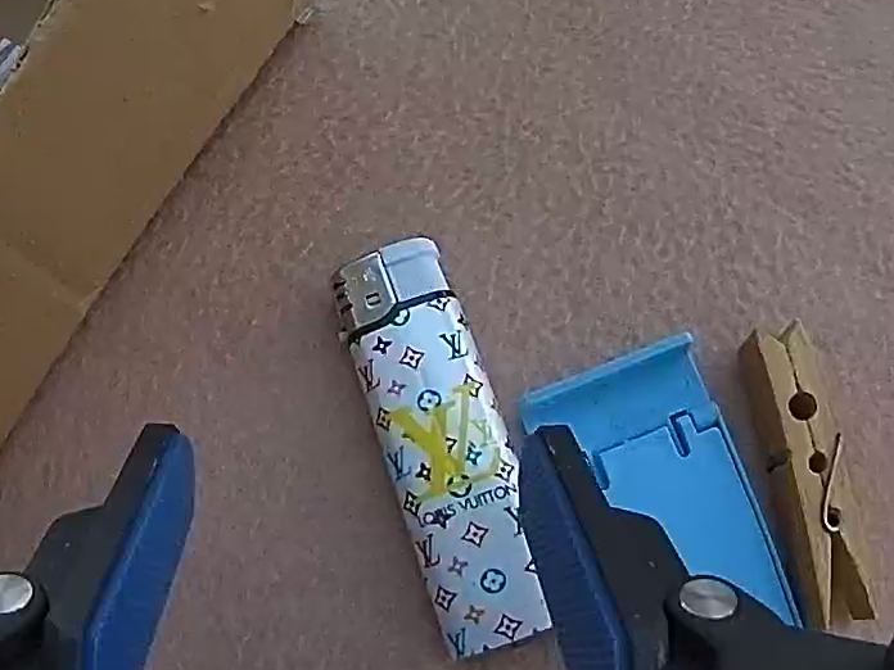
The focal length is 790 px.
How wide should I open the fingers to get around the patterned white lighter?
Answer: 0.9 in.
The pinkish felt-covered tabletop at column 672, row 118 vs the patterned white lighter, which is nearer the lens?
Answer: The patterned white lighter.
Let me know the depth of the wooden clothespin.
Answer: 4.7 in.
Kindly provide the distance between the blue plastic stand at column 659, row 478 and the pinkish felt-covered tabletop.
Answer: 3.2 in.
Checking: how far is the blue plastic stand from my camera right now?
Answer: 5.2 in.
